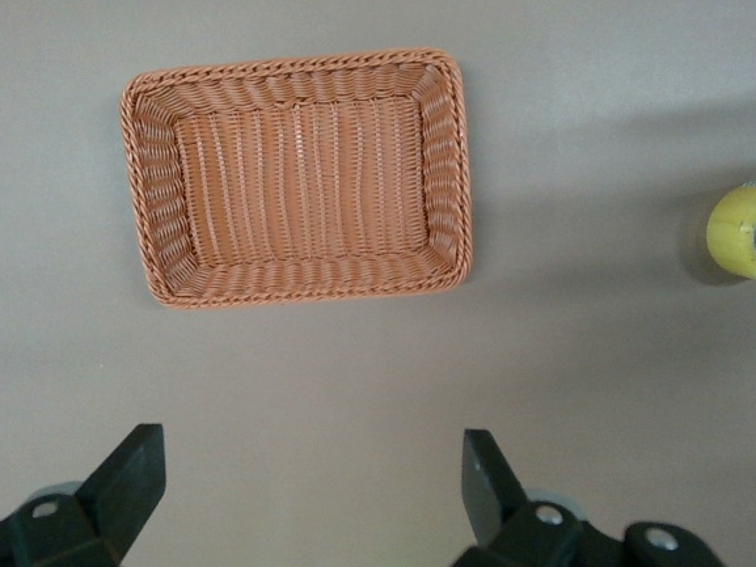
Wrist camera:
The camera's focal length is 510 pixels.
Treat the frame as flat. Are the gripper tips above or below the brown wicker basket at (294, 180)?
below

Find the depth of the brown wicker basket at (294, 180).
~575 millimetres

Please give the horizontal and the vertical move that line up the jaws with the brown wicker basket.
49 millimetres left, 122 millimetres up

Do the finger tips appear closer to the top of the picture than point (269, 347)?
no

